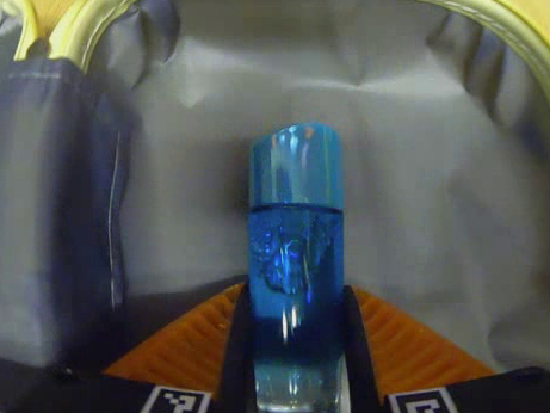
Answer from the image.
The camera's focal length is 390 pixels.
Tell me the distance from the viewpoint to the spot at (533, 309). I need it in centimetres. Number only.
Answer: 15.7
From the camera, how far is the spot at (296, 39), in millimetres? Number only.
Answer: 186
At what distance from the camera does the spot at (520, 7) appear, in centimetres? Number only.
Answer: 24.6
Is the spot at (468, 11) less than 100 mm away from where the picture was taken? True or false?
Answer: False
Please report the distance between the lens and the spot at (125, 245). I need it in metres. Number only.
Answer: 0.164
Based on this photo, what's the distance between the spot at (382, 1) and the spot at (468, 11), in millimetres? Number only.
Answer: 49
